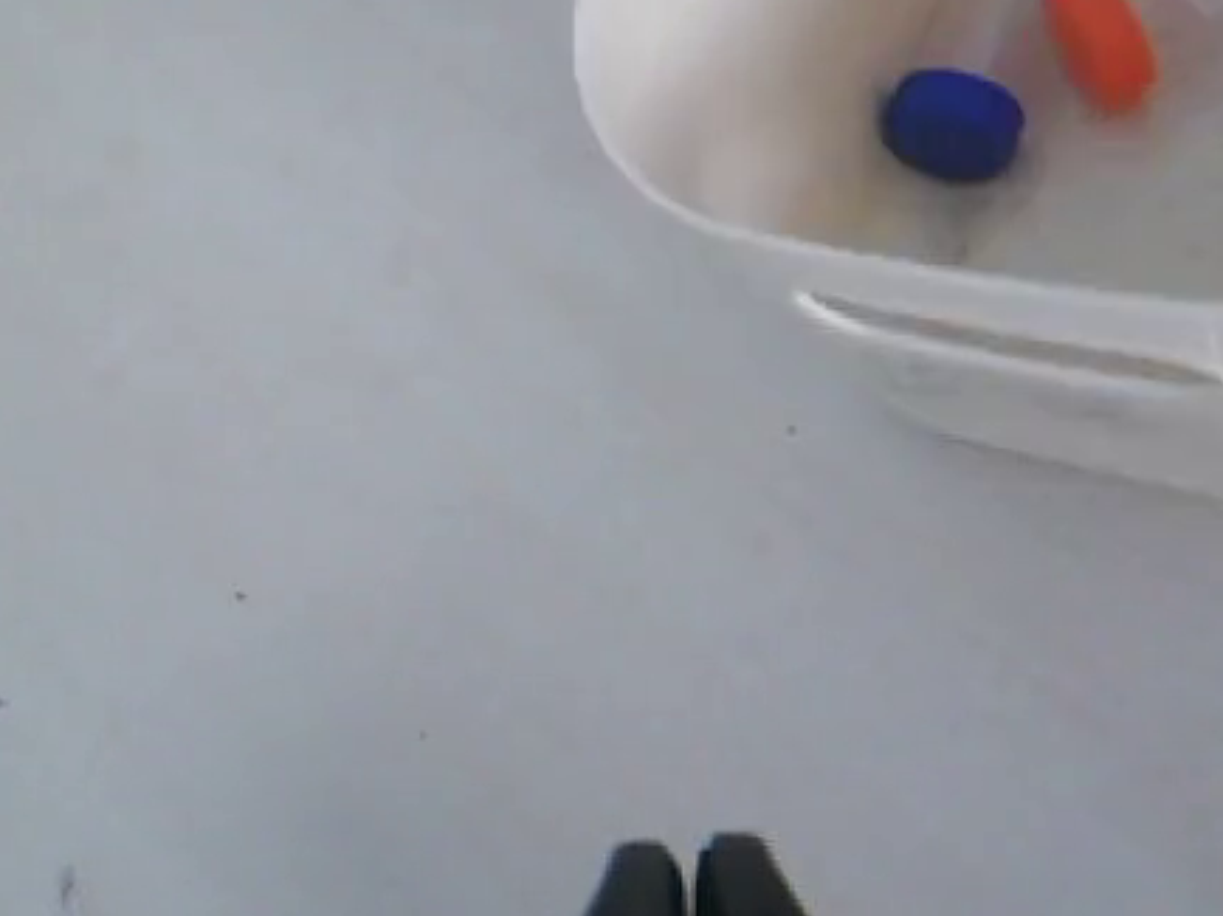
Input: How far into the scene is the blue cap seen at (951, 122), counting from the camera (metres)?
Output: 0.344m
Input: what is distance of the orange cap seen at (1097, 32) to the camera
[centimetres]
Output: 34.8cm
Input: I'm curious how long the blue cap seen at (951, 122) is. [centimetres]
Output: 3.7cm
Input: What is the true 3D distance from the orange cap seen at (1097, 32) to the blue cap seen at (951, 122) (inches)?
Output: 1.7in
